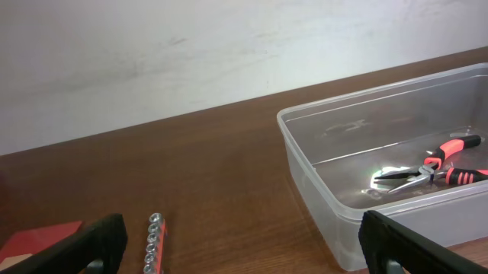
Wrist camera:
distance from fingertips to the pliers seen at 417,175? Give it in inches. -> Around 12.2 inches.
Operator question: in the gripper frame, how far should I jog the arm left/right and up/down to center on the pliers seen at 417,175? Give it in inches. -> 8.7 inches to the right, 4.3 inches down.
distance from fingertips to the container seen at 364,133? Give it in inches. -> Around 12.6 inches.
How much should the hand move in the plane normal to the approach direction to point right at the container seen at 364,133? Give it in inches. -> 6.9 inches to the right, 3.2 inches down.
